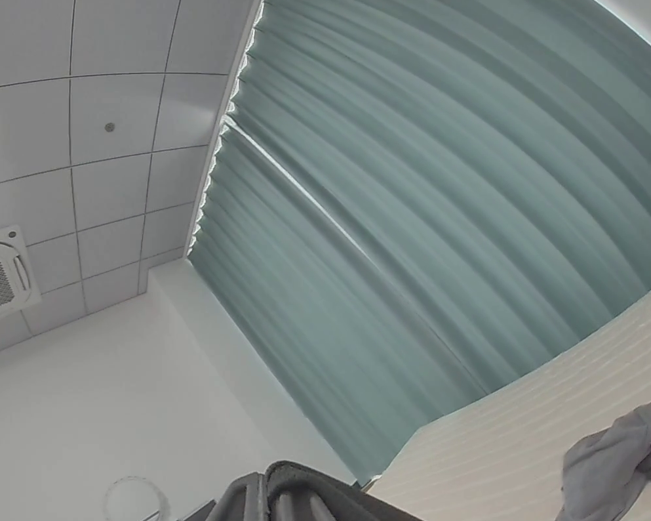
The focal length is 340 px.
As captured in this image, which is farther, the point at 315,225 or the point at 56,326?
the point at 56,326

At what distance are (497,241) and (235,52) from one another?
6.673 feet

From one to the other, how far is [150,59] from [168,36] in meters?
0.173

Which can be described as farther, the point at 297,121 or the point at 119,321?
the point at 119,321

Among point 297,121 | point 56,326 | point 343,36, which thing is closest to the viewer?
point 343,36

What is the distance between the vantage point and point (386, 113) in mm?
1754

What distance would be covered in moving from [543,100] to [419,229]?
862mm

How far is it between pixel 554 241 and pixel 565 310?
32.4 centimetres

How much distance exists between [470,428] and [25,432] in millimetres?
3228

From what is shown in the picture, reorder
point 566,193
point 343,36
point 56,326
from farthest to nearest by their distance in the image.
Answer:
point 56,326 → point 343,36 → point 566,193

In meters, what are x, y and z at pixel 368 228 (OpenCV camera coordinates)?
(0.252, -0.187, 2.032)

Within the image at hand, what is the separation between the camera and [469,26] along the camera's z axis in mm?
1376

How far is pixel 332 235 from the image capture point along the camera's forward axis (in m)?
2.208

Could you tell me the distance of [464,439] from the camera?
119.7cm

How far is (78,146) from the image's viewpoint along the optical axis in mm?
1745

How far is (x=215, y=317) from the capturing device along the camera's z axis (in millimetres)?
3147

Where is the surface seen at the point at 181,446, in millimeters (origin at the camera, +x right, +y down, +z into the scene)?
(-1216, 1617, 2504)

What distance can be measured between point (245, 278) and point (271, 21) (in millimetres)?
1993

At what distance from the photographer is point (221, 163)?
268.1 centimetres

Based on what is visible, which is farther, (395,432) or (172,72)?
(395,432)

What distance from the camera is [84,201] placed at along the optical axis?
204.0 cm

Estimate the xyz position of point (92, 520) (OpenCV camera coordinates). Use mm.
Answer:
(-1745, 2010, 1762)

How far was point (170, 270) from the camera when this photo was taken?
3281 mm
